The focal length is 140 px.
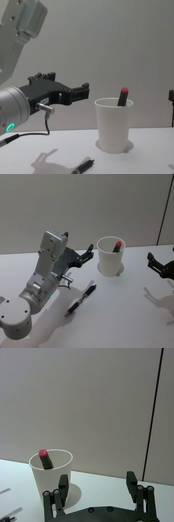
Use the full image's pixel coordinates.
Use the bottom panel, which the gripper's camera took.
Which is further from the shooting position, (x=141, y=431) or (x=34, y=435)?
(x=34, y=435)

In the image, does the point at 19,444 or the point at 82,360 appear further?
the point at 19,444

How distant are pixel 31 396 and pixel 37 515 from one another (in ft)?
1.014

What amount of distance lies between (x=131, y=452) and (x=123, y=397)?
0.158 meters

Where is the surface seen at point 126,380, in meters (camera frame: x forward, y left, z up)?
(0.331, -0.094, 0.129)

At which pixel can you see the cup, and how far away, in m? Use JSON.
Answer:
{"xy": [44, 482], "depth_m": 0.282}

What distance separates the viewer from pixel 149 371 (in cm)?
31.0

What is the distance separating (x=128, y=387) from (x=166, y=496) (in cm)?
29.0

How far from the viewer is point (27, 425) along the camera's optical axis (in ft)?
1.524

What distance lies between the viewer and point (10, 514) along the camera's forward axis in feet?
1.049

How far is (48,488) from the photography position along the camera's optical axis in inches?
11.28

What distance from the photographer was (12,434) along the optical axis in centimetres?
49.5

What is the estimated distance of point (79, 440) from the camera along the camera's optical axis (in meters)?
0.434

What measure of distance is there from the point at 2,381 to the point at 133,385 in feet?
1.207

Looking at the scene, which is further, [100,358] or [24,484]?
[24,484]

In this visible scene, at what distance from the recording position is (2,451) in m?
0.541

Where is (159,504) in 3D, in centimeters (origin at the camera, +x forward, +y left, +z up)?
(33.0, -17.3, -16.7)

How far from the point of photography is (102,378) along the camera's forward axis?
34.5 cm
